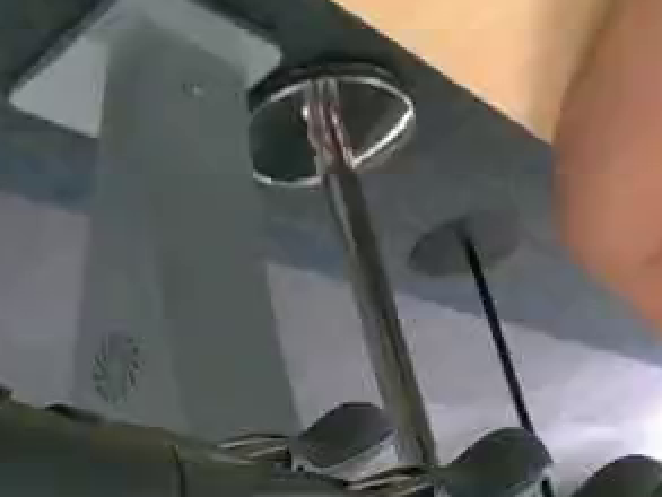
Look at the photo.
Length of the straight line joining the point at (204, 59) and the point at (606, 242)? In metres, please.
Answer: 1.2
Identify the one closer to the camera: the point at (606, 242) or the point at (638, 344).
Answer: point at (606, 242)
Camera-to-point at (129, 114) range? In metres, please.
Answer: 1.4
For my depth test, please say which of the point at (147, 371) and the point at (204, 59) is the farther object.
Answer: point at (204, 59)
